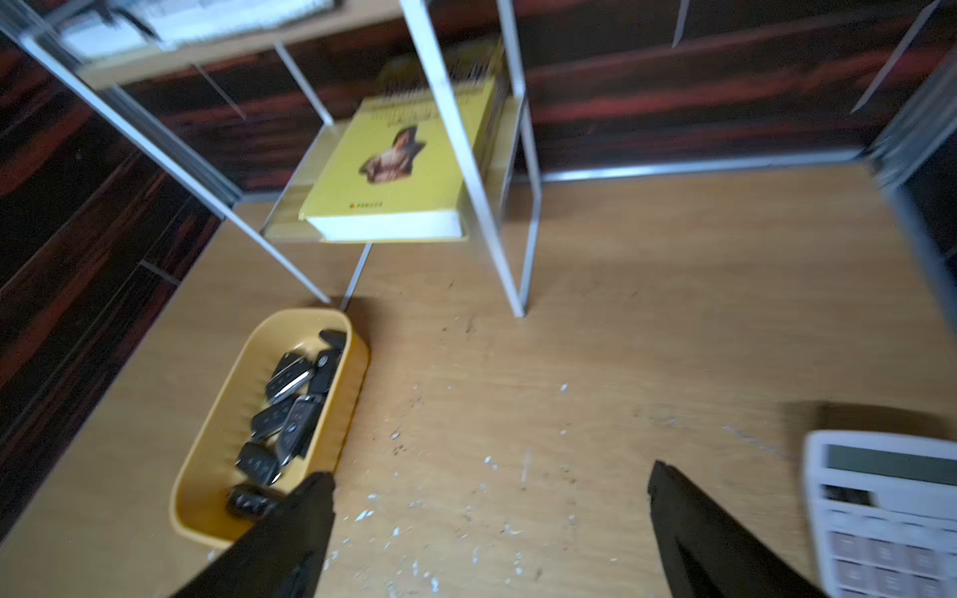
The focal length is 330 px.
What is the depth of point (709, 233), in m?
0.435
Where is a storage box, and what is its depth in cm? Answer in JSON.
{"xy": [204, 522], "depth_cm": 35.8}
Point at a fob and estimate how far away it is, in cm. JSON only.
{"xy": [257, 464], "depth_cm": 41.2}
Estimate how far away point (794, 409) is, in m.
0.321
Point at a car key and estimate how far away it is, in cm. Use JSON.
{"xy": [294, 374], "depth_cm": 45.2}
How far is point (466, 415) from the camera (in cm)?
39.6
